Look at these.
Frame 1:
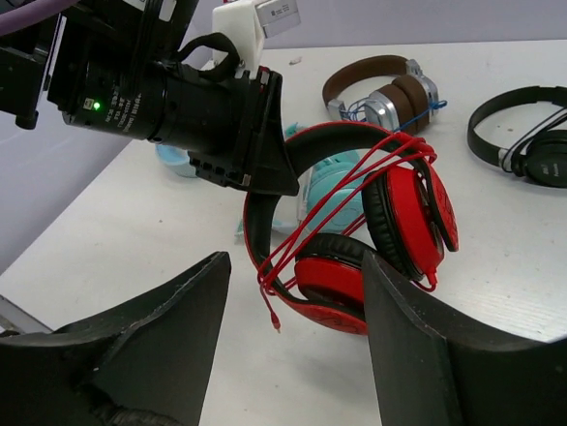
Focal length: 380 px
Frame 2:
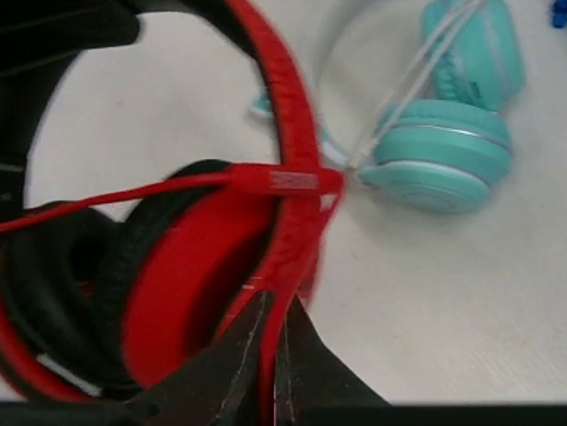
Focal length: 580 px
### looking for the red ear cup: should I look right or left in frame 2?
left

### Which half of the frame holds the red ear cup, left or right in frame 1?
right

